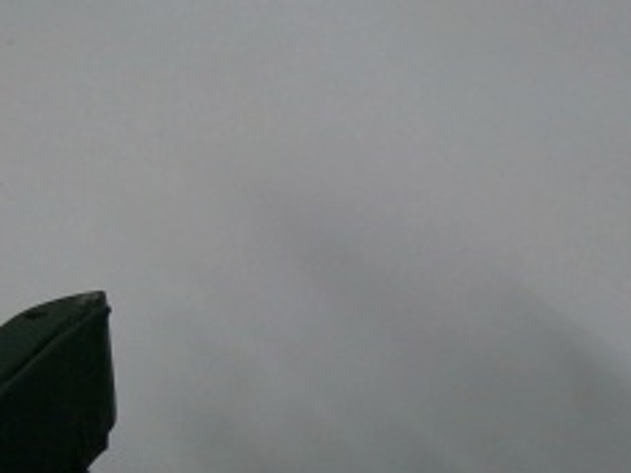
<question>How much distance separates the camera from the point at [458, 167] (inches)? Answer in a sentence.</question>
<answer>The distance from the camera to the point at [458, 167] is 7.3 inches.</answer>
<question>Please report the distance between the lens and the point at [325, 221]. Answer in inches. Answer in a sentence.</question>
<answer>The camera sees the point at [325, 221] at a depth of 6.9 inches.</answer>
<question>How far from the camera would you say the point at [599, 463] is (inches)? Answer in a sentence.</question>
<answer>Measured from the camera, the point at [599, 463] is 5.1 inches away.</answer>
<question>What's the depth of the point at [330, 251] in this frame (inches)? Answer in a sentence.</question>
<answer>The point at [330, 251] has a depth from the camera of 6.7 inches.</answer>
<question>please estimate depth for the point at [384, 107]
Answer in inches. Tell me briefly.</question>
<answer>The depth at the point at [384, 107] is 8.0 inches.</answer>
